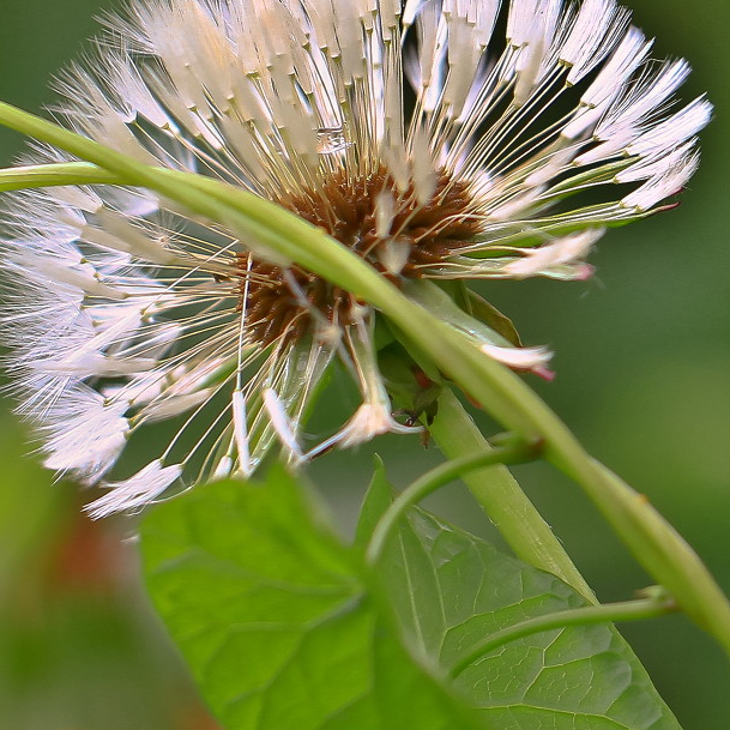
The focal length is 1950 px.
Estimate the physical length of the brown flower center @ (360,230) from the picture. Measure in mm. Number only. 14
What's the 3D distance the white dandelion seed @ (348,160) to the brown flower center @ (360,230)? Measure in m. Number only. 0.004
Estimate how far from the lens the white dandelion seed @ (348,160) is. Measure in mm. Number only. 111
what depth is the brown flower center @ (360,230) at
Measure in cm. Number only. 11.0
